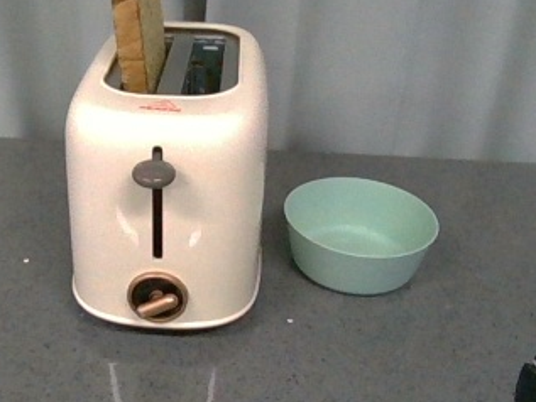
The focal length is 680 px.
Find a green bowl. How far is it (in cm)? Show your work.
Location: (362, 232)
Endpoints: (289, 236), (435, 236)
Span in pixels = 435 − 289 = 146 px
Physical span ≈ 11.3 cm
Distance = focal length × physical span ÷ span in pixels = 680 × 11.3 ÷ 146 = 52.6 cm
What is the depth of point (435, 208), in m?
0.644
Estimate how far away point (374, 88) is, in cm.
70.3
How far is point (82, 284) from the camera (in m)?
0.462
